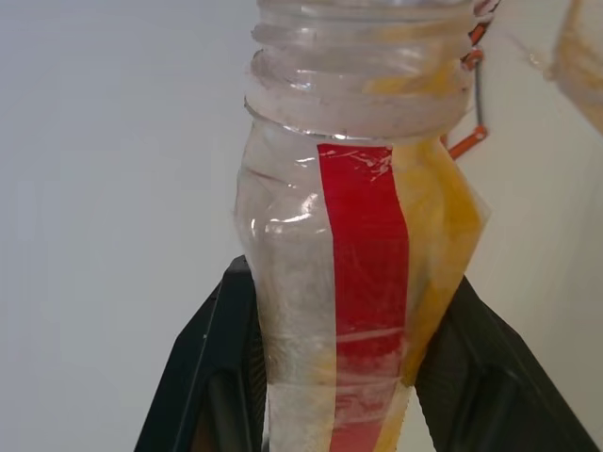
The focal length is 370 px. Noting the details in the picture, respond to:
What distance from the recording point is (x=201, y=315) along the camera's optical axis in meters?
0.07

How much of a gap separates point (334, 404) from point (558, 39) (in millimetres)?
438

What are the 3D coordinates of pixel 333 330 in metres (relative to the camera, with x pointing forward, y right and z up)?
(0.066, 0.005, -0.018)

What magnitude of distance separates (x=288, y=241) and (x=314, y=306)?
13 millimetres

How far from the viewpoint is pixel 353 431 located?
0.08m

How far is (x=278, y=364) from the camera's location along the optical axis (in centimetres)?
7.5

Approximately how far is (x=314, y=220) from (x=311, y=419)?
4.8cm

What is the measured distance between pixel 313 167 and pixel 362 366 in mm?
38

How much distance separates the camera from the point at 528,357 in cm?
6.2

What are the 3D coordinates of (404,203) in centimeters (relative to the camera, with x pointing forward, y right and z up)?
(6.1, 1.6, 0.4)

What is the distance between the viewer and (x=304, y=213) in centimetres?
6.2

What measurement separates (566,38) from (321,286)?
0.43 m

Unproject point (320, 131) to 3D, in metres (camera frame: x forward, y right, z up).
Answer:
(0.065, 0.003, 0.017)

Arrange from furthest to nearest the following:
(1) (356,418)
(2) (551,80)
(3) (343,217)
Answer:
(2) (551,80) > (1) (356,418) > (3) (343,217)

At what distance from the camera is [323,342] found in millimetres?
68

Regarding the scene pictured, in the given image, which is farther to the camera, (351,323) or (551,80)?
(551,80)

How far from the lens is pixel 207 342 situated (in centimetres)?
6.3

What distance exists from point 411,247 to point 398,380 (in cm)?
3.1

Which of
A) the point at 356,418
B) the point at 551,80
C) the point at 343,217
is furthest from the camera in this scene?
the point at 551,80

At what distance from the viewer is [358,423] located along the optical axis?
0.267 ft

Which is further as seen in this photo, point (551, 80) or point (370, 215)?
point (551, 80)

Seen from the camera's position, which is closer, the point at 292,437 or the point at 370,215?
the point at 370,215

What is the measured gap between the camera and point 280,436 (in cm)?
8.5
